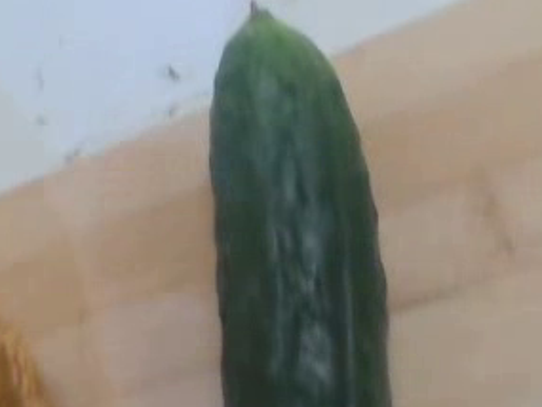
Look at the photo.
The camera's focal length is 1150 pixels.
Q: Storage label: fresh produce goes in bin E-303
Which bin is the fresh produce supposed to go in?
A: The fresh produce should go in bin E-303.
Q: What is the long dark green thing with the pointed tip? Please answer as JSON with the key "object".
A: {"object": "cucumber"}
Q: Please give distance of the cucumber at <299, 369> from the surface at <19, 189>. Report lengths in inches. Tell me briefly.
A: Just about 5.1 inches.
Q: So how far away from us is the cucumber at <299, 369> in this picture (inches)? Tell me briefly.
A: Depth: 10.0 inches.
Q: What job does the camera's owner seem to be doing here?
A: It may be getting ready to pick up or handle the cucumber, though no action is clearly visible.
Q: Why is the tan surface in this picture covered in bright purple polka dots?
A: The tan surface has no purple polka dots; it just has pale, wood-like bands.
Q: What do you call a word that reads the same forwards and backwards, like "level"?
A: A palindrome
